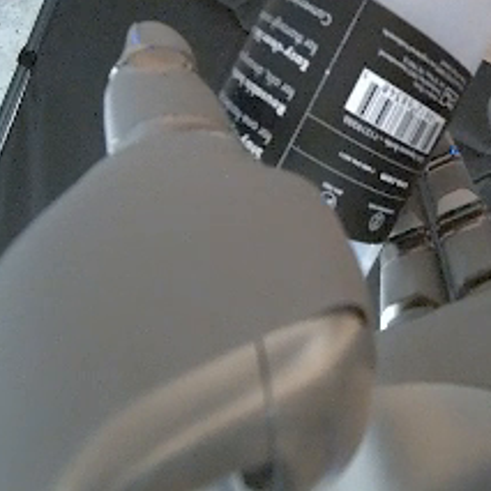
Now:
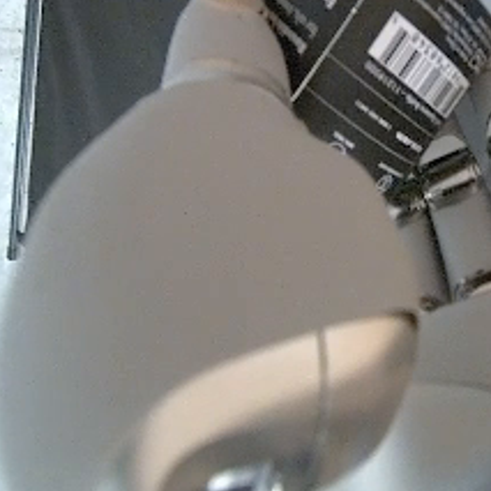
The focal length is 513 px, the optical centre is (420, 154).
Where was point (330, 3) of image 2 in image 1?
moved
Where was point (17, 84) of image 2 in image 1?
out of view
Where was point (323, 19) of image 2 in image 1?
moved
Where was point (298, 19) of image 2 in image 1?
moved
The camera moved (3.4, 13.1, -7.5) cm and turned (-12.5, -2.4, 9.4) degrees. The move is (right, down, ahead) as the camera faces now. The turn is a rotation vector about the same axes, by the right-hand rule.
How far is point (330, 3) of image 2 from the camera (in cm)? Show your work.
Match in image 1: it moved, so can't triangulate
Depth ≈ 10.0 cm
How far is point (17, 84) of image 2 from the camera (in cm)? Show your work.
Match in image 1: out of view, so can't triangulate
Depth ≈ 103.7 cm
